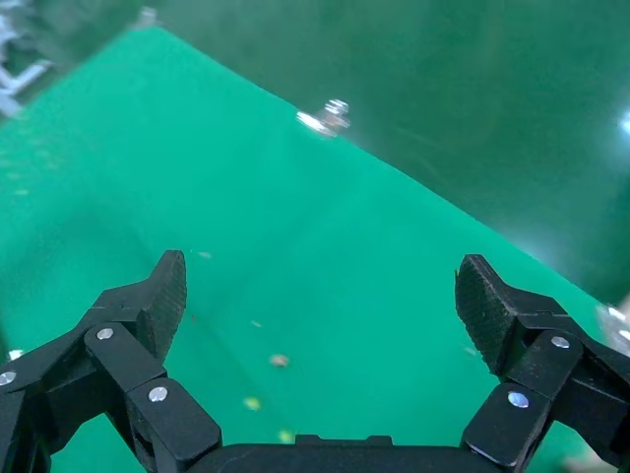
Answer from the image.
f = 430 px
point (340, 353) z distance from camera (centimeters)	51
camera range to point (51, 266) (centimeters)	68
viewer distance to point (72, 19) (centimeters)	242
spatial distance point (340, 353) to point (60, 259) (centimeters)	49
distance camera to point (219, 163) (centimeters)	70
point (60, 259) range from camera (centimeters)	68
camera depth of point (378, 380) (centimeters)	48
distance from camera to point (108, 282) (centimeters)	63
